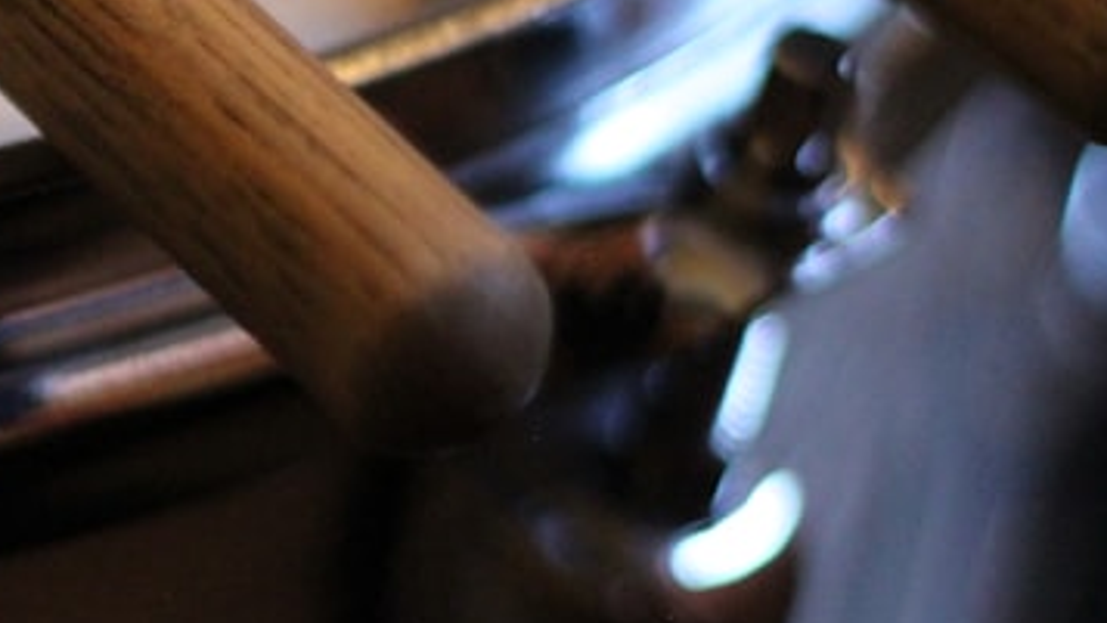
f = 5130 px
1. Camera-to-drumstick tip at (x=454, y=351) range?
A: 62.0 cm
B: 28.3 cm
C: 41.9 cm
B
2. Now find how far the drum lug at (x=631, y=472) is from the drumstick tip at (x=454, y=351).
A: 14.4 cm
B: 8.7 cm
B
3. Camera distance of the drum lug at (x=631, y=472)?
A: 36.6 cm
B: 101.1 cm
C: 168.1 cm
D: 60.8 cm
A
4. Pick the farther one: the spot at (x=658, y=168) or the spot at (x=491, y=370).
A: the spot at (x=491, y=370)
B: the spot at (x=658, y=168)
B
5. How far would I have to move to get from the spot at (x=491, y=370) to the spot at (x=631, y=156) in a straight line?
A: 12.9 cm
B: 6.5 cm
C: 25.5 cm
B
6. The spot at (x=203, y=416) — depth?
A: 33.6 cm
B: 50.2 cm
A
7. Tell me how far it is between the spot at (x=203, y=416) and the spot at (x=658, y=168).
A: 3.8 cm
B: 5.6 cm
A
8. Is the spot at (x=631, y=156) nearer than 20 cm to the camera or not?
A: No
B: Yes
A
